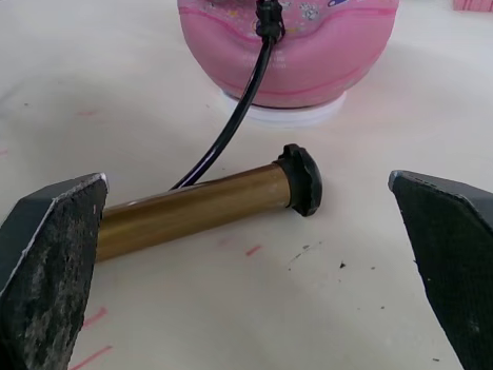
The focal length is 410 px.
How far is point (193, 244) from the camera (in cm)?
24.3
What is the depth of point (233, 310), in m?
0.206
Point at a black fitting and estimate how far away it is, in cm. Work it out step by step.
Pixel: (301, 172)
Endpoints: (289, 144), (311, 214)
Size in pixels = √((311 - 289)² + (214 - 144)²) = 73 px
True size ≈ 4.5 cm
Depth = focal length × true size / size in pixels = 410 × 4.5 / 73 = 25.3 cm
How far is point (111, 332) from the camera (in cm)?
20.0
